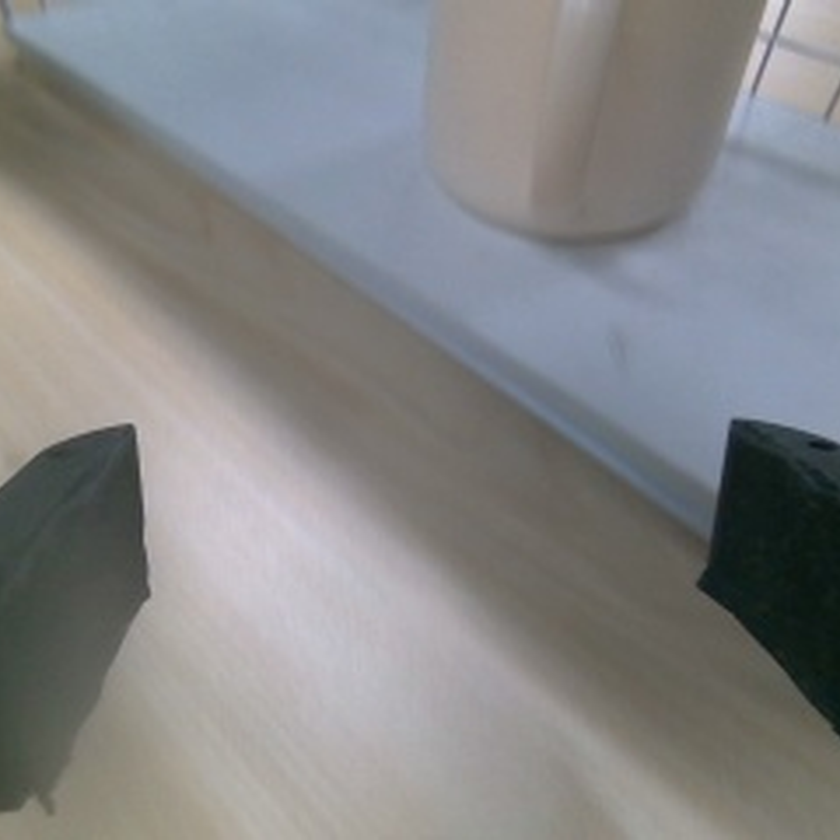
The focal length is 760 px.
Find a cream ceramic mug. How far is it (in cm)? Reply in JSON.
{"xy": [582, 89], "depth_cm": 17.5}
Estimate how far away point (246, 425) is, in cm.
19.3
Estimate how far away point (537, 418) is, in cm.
19.1
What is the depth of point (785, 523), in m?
0.086
